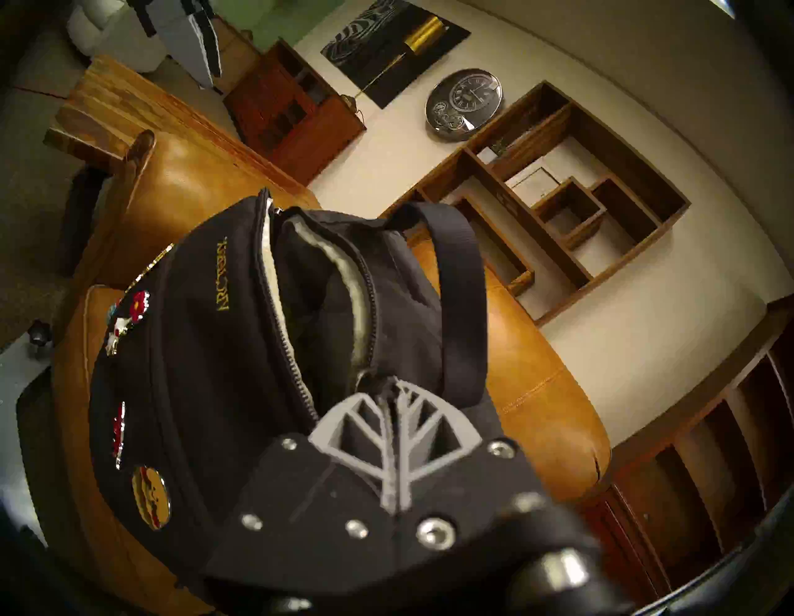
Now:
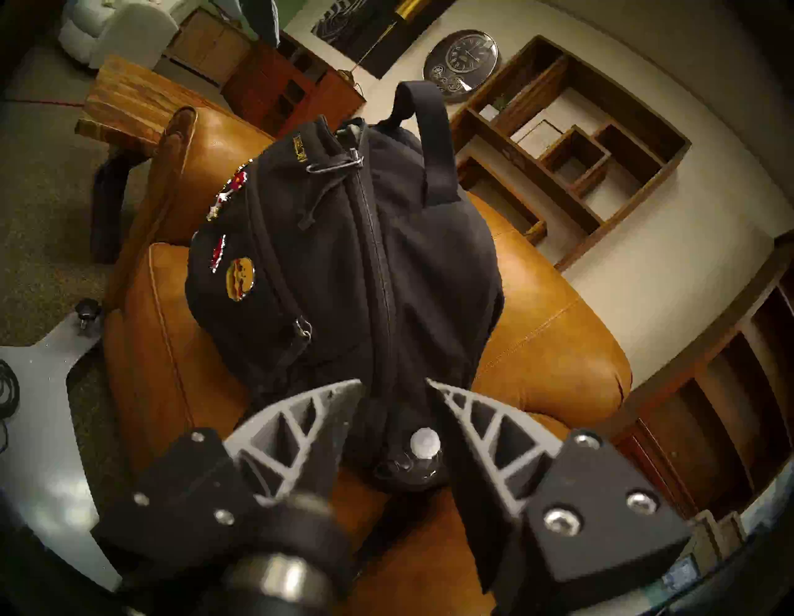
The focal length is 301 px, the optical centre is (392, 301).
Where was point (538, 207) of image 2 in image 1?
[528, 255]
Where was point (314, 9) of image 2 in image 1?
[326, 29]
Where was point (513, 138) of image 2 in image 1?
[508, 183]
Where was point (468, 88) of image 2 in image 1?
[469, 128]
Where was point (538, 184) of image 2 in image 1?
[530, 232]
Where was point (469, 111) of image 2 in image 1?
[466, 153]
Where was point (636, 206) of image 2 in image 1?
[628, 262]
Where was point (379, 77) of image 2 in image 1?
[381, 107]
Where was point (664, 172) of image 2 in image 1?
[660, 231]
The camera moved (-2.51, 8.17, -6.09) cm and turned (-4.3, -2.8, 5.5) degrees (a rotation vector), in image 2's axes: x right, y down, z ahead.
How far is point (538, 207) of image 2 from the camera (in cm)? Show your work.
Match in image 1: (528, 255)
Lens distortion: small
Corrected for the turn = (528, 255) rotated by (4.3, 2.8, -5.5) degrees = (542, 216)
Disparity in y = 216 − 207 = 9 px, too small to triangulate
Depth by eye ≈ 175.0 cm
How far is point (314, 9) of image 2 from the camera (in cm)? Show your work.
Match in image 1: (326, 29)
Lens distortion: too large to triangulate
Depth by eye ≈ 287.8 cm
